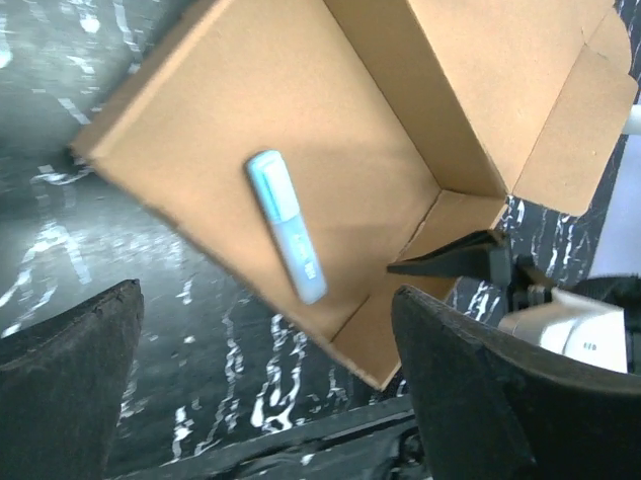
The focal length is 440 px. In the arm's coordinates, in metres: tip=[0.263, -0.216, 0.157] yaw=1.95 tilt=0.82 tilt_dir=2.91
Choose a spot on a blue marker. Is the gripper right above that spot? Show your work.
Blue marker: pixel (266, 168)
Going straight down, the gripper lands at: (148, 224)
Gap right in the picture ~ 0.071 m
Gap up in the picture ~ 0.032 m
Picture right, in the arm's axes = (cos(yaw), sin(yaw)) = (cos(1.95), sin(1.95)) = (-0.370, 0.929)
Picture up, in the arm's axes = (-sin(yaw), cos(yaw)) = (-0.929, -0.370)
Move = gap right * picture right + gap up * picture up = 0.071 * (-0.370, 0.929) + 0.032 * (-0.929, -0.370) = (-0.056, 0.054) m
Target = tip + move = (0.263, -0.216) + (-0.056, 0.054) = (0.207, -0.162) m
Distance to move = sqrt((-0.056)**2 + 0.054**2) = 0.078 m
Lined up (within 0.02 m)? 0.078 >= 0.02, so no
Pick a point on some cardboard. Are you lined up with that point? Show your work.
Cardboard: pixel (436, 102)
Going straight down, the gripper lands at: (148, 224)
Gap right in the picture ~ 0.193 m
Gap up in the picture ~ 0.075 m
Picture right, in the arm's axes = (cos(yaw), sin(yaw)) = (cos(1.95), sin(1.95)) = (-0.370, 0.929)
Picture up, in the arm's axes = (-sin(yaw), cos(yaw)) = (-0.929, -0.370)
Move = gap right * picture right + gap up * picture up = 0.193 * (-0.370, 0.929) + 0.075 * (-0.929, -0.370) = (-0.141, 0.152) m
Target = tip + move = (0.263, -0.216) + (-0.141, 0.152) = (0.122, -0.064) m
Distance to move = sqrt((-0.141)**2 + 0.152**2) = 0.207 m
Lined up (within 0.02 m)? 0.207 >= 0.02, so no
